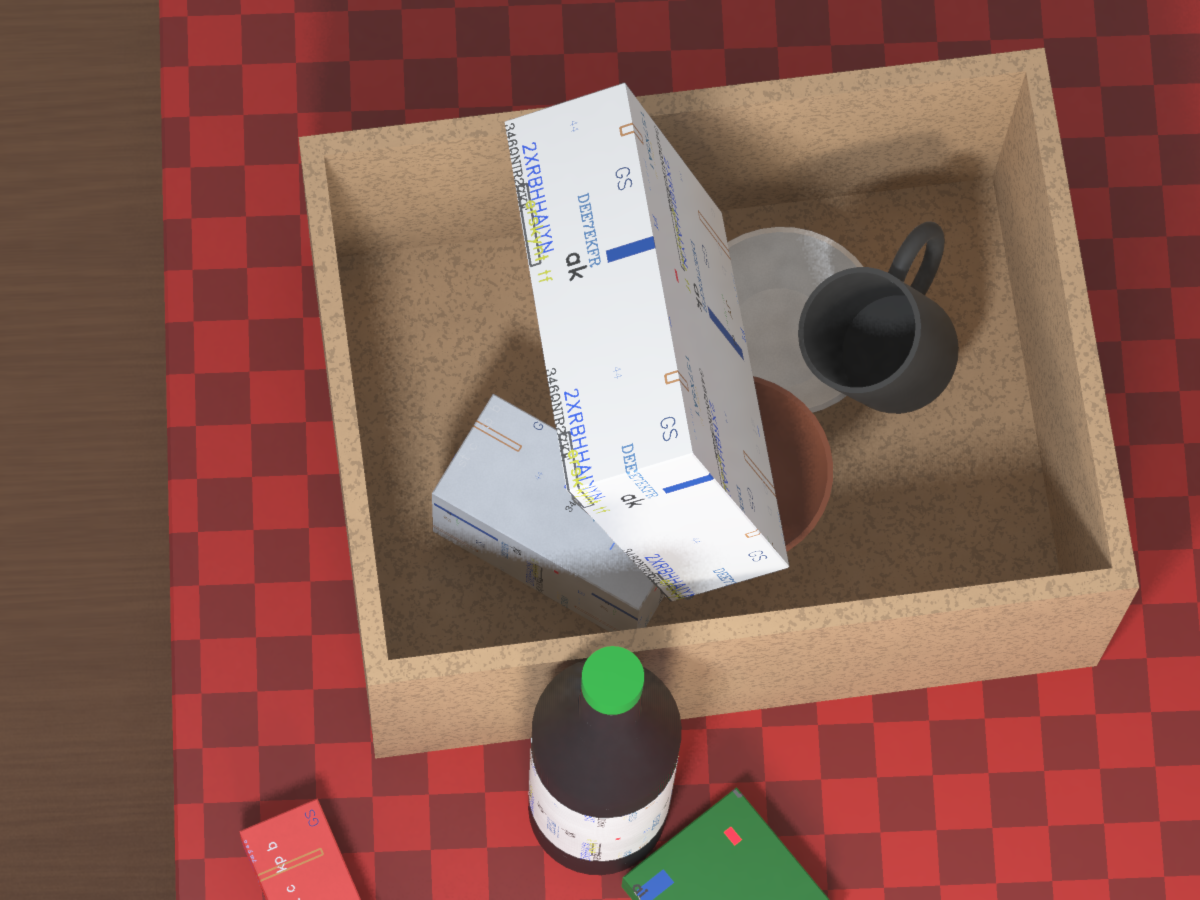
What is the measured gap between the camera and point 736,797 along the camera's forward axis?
97.00 inches

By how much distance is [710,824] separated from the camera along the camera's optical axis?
2.459 metres

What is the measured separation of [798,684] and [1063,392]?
0.695 feet

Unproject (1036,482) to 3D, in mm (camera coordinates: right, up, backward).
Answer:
(243, -18, -2545)

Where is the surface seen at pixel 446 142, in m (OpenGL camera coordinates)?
(-0.081, 0.163, -2.418)

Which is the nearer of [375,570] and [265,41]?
[375,570]

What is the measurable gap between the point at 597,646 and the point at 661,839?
0.186 meters

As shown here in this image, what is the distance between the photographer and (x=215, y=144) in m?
2.592

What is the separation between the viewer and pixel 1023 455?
254.9 cm

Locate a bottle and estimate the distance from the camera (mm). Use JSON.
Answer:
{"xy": [602, 763], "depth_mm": 2274}

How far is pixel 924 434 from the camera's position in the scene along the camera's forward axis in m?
2.551

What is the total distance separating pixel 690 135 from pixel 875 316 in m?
0.153

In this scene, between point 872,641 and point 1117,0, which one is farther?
point 1117,0

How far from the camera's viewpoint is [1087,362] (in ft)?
7.840

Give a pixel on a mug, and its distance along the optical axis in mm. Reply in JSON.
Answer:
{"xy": [883, 330], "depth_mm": 2516}

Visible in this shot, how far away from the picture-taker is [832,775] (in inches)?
98.33

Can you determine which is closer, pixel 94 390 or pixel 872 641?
pixel 872 641

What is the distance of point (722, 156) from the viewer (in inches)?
98.36

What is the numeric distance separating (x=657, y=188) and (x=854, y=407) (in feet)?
0.907
